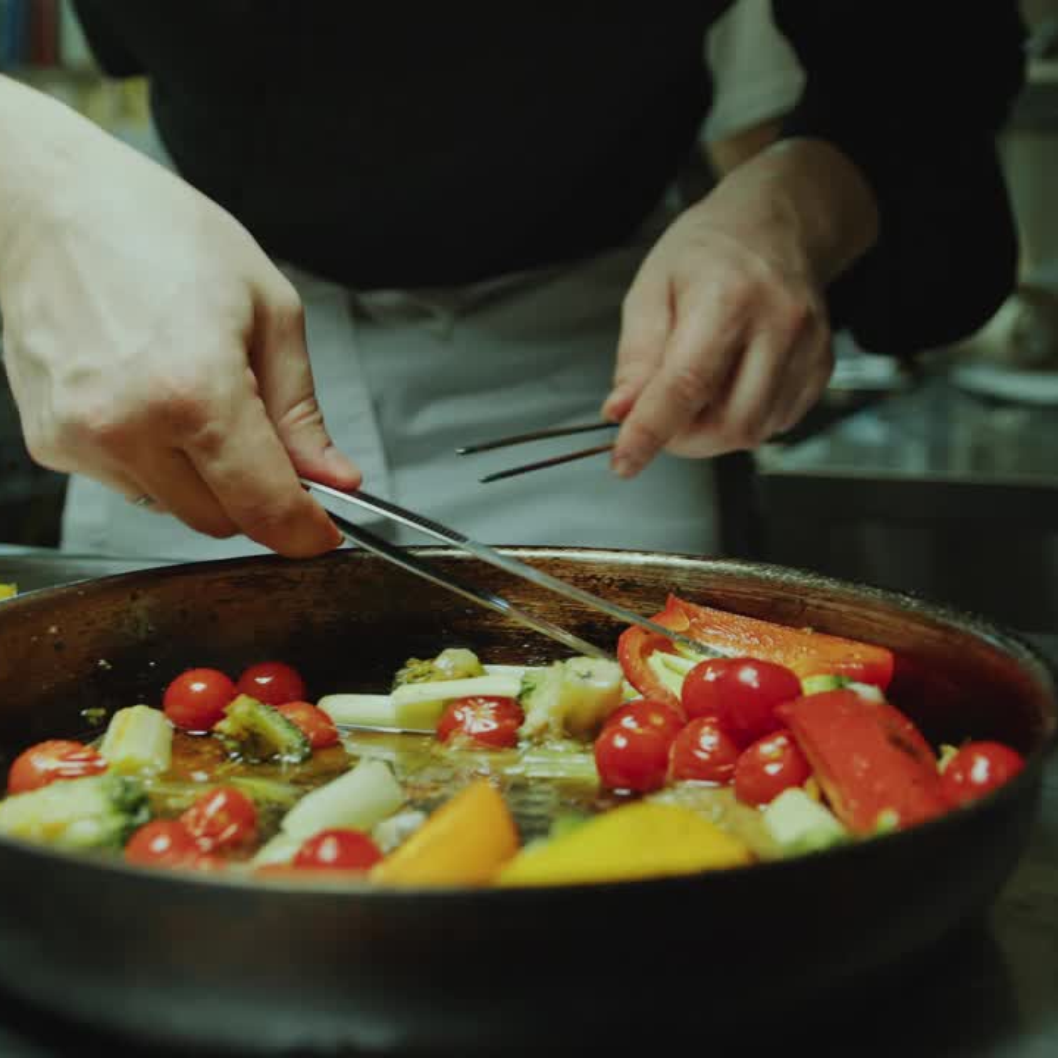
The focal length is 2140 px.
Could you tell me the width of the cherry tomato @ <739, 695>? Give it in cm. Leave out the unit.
2.9
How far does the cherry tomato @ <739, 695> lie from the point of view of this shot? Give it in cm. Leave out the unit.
54.9
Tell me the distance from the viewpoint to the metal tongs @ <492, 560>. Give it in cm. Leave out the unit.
58.7
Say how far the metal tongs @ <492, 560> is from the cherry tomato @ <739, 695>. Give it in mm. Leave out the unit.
80
